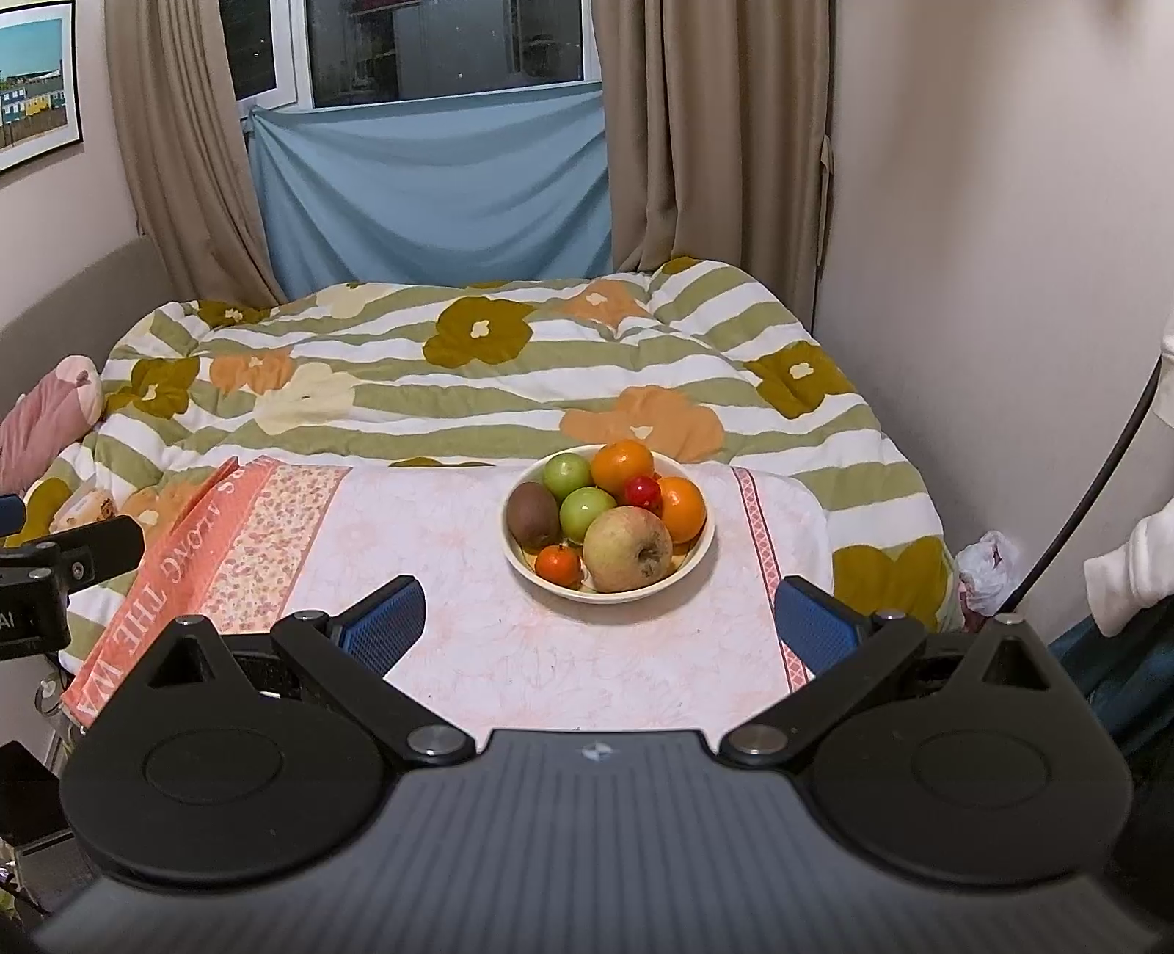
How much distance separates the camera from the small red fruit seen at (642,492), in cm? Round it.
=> 46 cm
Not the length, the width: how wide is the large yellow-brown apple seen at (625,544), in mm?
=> 73 mm
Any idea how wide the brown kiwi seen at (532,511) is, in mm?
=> 48 mm
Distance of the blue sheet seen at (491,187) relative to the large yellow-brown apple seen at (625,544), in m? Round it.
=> 1.43 m
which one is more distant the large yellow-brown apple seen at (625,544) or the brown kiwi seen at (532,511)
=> the brown kiwi
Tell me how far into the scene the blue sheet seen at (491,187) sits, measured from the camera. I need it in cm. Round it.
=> 149 cm
